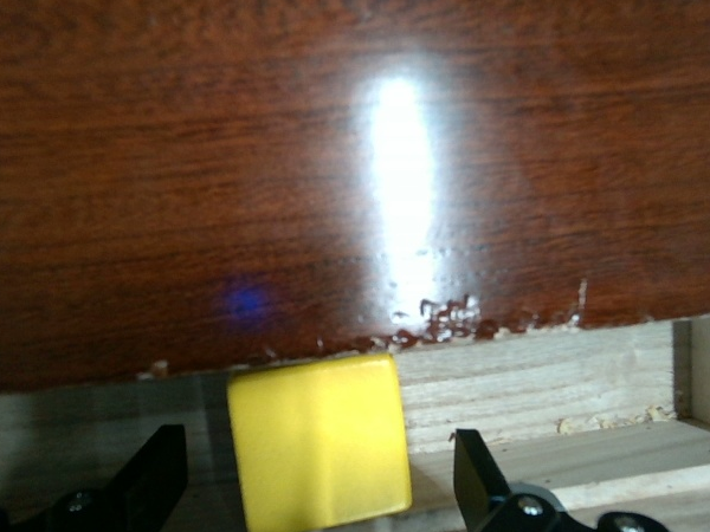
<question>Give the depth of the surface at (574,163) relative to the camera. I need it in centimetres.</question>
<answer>10.2 centimeters.</answer>
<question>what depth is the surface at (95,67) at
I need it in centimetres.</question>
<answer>8.6 centimeters.</answer>
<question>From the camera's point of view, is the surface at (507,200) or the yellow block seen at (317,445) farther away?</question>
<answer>The yellow block seen at (317,445).</answer>
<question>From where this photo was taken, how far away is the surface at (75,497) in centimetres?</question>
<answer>10.7 centimeters.</answer>
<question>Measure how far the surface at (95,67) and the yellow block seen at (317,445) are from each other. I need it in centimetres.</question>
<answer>10.6 centimeters.</answer>
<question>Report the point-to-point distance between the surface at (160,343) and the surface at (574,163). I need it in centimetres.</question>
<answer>9.5 centimeters.</answer>
